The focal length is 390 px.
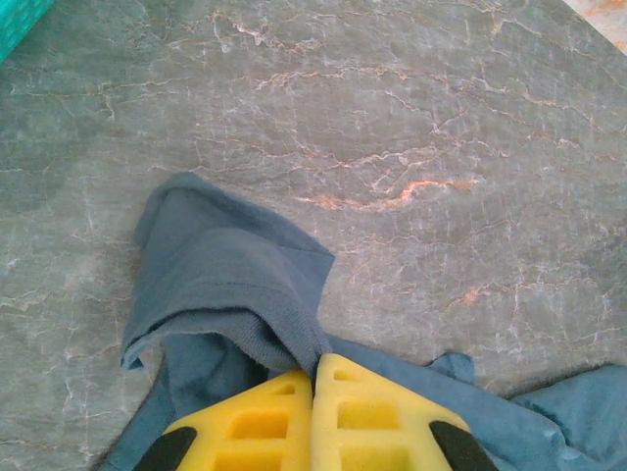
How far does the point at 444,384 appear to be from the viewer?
311 mm

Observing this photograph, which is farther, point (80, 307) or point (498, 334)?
point (498, 334)

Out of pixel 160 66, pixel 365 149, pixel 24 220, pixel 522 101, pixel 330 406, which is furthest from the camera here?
pixel 522 101

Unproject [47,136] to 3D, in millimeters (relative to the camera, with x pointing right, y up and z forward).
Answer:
(-146, 56, 214)

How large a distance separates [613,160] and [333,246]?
38.7 cm

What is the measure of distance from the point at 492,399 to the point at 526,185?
206 mm

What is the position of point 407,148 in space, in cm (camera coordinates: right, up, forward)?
(8.1, 7.3, 31.9)

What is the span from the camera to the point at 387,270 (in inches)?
12.07

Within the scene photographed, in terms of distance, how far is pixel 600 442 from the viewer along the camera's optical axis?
0.357 meters

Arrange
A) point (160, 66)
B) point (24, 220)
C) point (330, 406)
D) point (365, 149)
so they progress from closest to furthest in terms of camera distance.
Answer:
point (330, 406)
point (24, 220)
point (160, 66)
point (365, 149)

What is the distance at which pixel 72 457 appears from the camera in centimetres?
21.3

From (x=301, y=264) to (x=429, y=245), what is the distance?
0.399ft

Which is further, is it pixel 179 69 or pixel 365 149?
pixel 365 149

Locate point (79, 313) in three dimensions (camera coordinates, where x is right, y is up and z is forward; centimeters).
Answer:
(-13.0, -4.4, 21.7)

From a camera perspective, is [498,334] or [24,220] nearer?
[24,220]

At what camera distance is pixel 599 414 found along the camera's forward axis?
1.215ft

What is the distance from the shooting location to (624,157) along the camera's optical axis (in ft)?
1.499

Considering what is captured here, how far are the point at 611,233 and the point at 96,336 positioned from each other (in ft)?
1.722

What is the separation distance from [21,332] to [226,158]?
0.153 m

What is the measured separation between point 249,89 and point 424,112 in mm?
154

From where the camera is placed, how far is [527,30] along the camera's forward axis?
389mm

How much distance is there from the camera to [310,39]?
0.285 meters

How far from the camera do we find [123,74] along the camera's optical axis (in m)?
0.231
